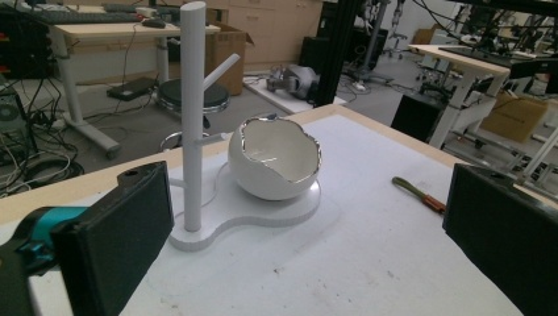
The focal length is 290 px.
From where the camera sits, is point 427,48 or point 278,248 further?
point 427,48

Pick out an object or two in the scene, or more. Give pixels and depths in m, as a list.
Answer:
- bowl (277, 158): 0.452 m

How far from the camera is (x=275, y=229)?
15.49 inches

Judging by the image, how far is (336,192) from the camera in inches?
19.20

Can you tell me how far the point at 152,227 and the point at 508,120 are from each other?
3.289 m

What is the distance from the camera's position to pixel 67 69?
1.487 meters

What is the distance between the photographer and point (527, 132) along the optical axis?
2.511 meters

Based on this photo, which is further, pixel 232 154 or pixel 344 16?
pixel 344 16

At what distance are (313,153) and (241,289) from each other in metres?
0.213

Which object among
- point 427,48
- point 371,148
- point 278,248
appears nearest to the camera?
point 278,248

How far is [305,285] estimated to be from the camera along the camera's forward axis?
0.328 m

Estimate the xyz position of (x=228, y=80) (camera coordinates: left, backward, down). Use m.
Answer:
(0.429, -2.406, -0.650)

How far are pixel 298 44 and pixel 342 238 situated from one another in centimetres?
336.1

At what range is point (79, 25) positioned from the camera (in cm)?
122.2

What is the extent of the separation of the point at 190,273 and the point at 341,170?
33.7 cm

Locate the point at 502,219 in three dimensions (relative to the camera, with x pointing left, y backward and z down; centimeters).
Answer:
(-5.5, -7.0, 1.5)

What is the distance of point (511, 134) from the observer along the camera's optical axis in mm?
2585

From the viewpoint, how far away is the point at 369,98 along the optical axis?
3106mm
